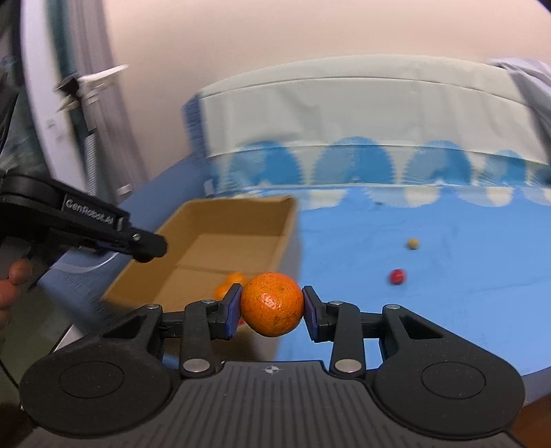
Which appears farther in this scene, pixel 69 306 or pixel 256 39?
pixel 256 39

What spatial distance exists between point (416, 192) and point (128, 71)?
1301 millimetres

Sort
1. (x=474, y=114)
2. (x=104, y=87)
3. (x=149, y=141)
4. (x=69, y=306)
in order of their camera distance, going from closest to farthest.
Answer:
1. (x=69, y=306)
2. (x=474, y=114)
3. (x=104, y=87)
4. (x=149, y=141)

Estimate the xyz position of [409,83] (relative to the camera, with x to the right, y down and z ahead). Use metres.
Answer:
(0.421, -0.454, 0.624)

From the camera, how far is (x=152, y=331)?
0.238ft

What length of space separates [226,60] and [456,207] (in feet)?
3.106

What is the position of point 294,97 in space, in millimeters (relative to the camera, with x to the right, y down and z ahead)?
(67, -415, 726)

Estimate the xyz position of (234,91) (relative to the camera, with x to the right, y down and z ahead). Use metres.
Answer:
(-0.127, -0.457, 0.758)

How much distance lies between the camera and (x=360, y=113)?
2.305ft

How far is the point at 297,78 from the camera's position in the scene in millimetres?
702

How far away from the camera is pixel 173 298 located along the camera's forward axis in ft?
1.596

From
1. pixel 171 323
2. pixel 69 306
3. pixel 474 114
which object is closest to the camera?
pixel 171 323

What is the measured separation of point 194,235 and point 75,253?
30.8cm

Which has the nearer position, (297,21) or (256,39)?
(297,21)

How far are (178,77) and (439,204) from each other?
1.077 m

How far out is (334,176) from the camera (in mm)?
795

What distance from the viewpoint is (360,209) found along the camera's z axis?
68.5cm

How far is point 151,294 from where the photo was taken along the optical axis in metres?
0.481

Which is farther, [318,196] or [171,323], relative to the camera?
[318,196]

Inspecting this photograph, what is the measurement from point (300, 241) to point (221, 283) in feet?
0.620

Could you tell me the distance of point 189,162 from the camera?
858 millimetres

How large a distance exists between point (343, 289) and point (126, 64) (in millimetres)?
1282

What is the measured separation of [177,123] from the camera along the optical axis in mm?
1019
